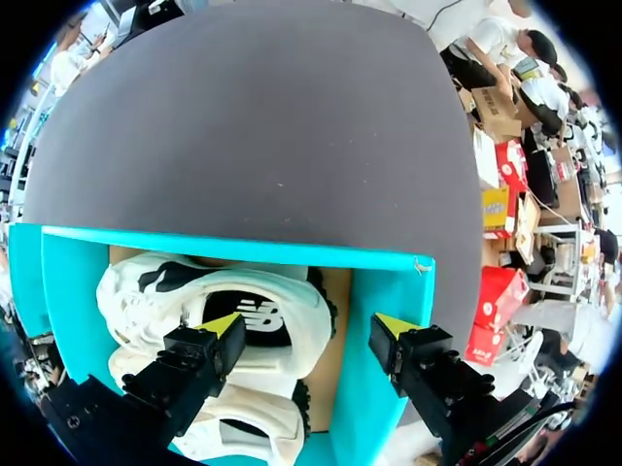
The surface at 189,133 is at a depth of 22 cm.
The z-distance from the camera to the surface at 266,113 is 23 cm.
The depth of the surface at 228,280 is 13 cm.
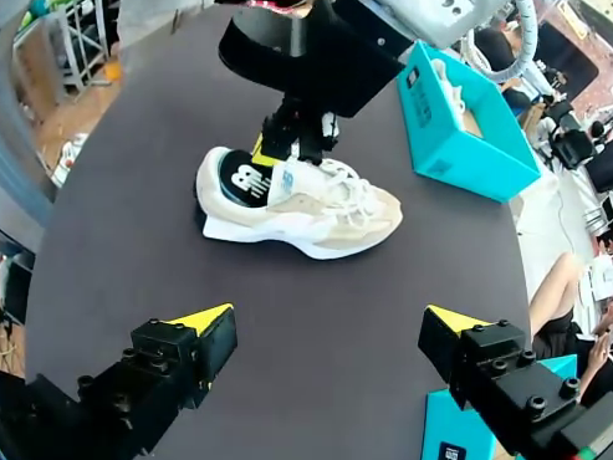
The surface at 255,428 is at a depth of 26 cm.
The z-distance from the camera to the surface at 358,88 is 16 cm.
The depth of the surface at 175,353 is 6 cm.
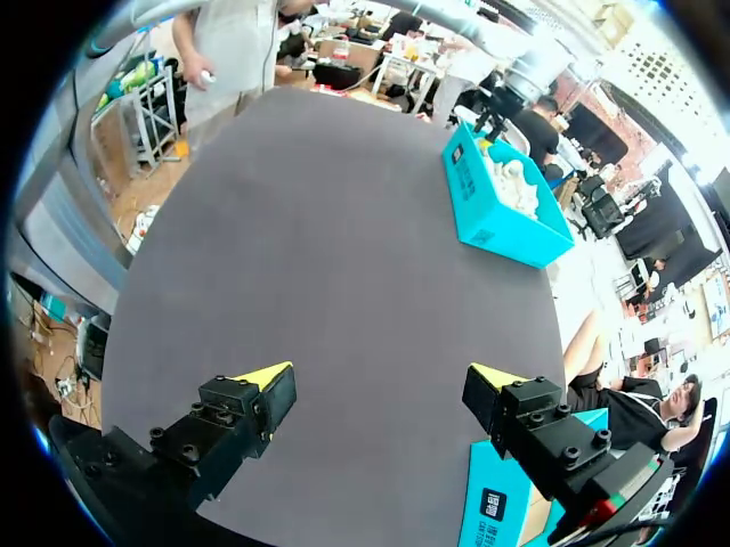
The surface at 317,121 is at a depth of 56 cm.
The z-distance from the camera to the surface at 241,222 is 36 cm.
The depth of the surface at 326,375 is 31 cm.
